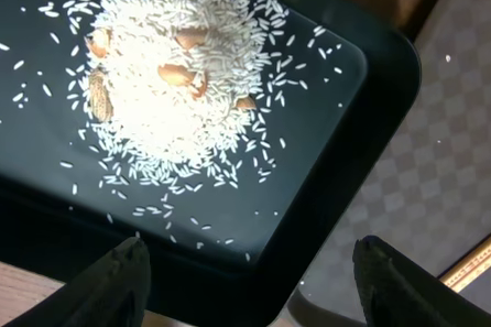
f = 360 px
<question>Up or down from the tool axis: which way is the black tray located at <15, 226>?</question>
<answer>The gripper should go down.</answer>
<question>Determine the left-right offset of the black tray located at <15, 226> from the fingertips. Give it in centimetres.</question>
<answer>Maybe 12.7 centimetres left.</answer>
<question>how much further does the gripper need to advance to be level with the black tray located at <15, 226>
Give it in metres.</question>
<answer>0.079 metres in the pointing direction.</answer>
